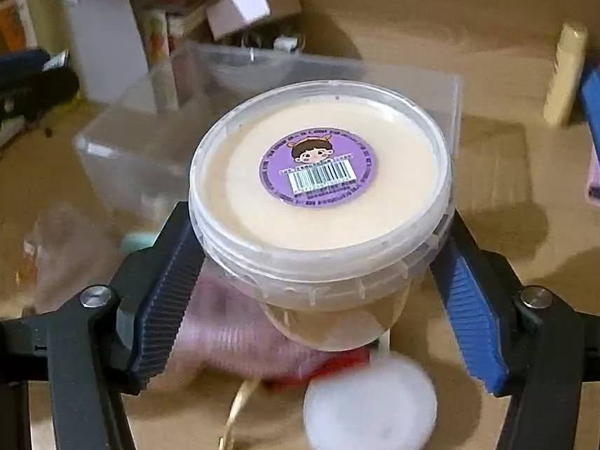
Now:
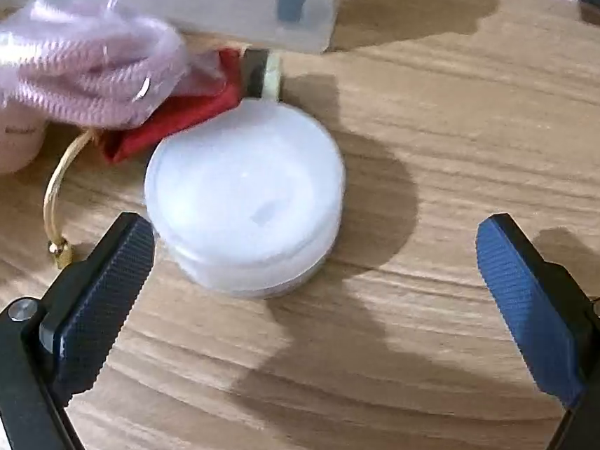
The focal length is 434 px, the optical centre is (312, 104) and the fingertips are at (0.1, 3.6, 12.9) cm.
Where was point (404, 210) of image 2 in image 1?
[472, 412]
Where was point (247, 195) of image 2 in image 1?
[374, 422]
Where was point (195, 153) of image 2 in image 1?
[336, 393]
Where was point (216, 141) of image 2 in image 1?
[350, 383]
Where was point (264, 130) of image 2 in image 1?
[384, 376]
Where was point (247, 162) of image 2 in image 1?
[372, 400]
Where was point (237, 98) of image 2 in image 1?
[366, 354]
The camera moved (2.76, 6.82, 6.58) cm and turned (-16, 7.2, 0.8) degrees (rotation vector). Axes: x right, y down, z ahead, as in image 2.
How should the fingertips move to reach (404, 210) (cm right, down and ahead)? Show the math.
Same point in image 1: (472, 412)
Lens distortion: too large to triangulate
Depth ≈ 15.9 cm
Right of the camera ≈ 3.5 cm
Down from the camera ≈ 4.0 cm
Offset = (right, down, depth) - fingertips = (3.5, 4.0, 15.9) - (0.1, 3.6, 12.9) = (3.4, 0.4, 3.0) cm
Between the fingers? no
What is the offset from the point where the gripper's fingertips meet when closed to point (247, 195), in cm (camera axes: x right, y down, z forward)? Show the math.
Same point in image 1: (374, 422)
Lens distortion: too large to triangulate
Depth ≈ 12.9 cm
Right of the camera = (x - centre x) × depth / focal length = (247 - 312) × 12.9 / 434 = -1.9 cm
Down from the camera = (y - centre y) × depth / focal length = (195 - 104) × 12.9 / 434 = 2.7 cm
Offset = (right, down, depth) - fingertips = (-1.9, 2.7, 12.9) - (0.1, 3.6, 12.9) = (-2.0, -0.9, 0.0) cm
Between the fingers? maybe
